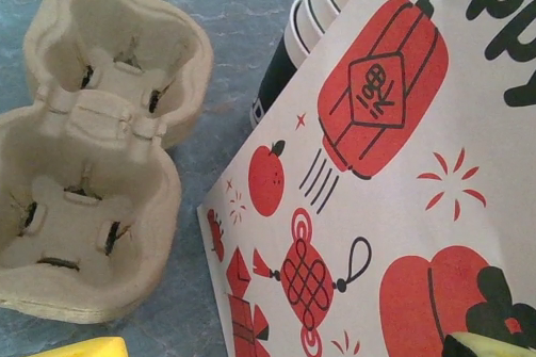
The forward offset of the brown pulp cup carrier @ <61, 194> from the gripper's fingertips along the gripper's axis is 0.153 m.
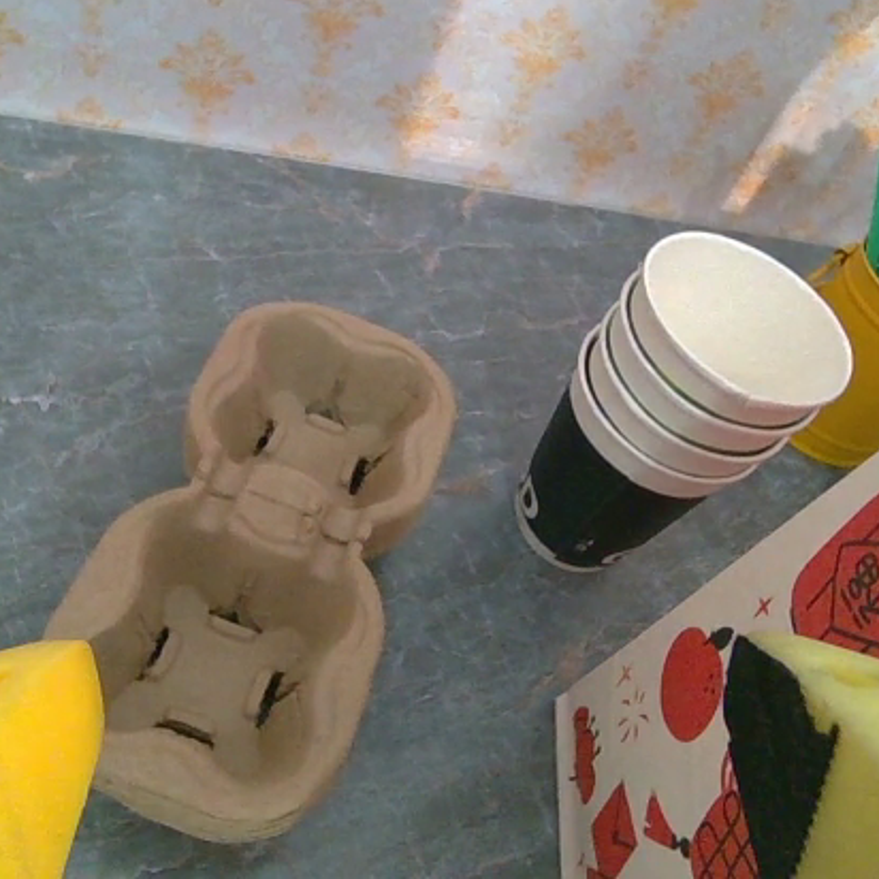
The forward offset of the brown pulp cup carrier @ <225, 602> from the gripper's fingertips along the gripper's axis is 0.182 m.
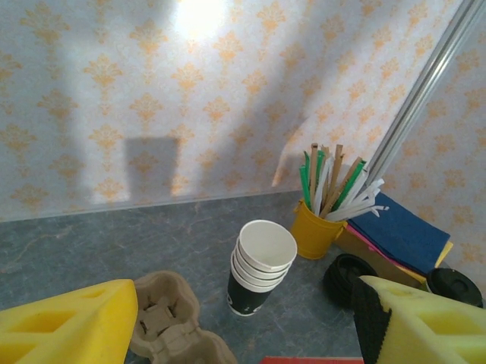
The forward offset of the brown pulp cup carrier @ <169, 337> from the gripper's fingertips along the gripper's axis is 0.193 m.
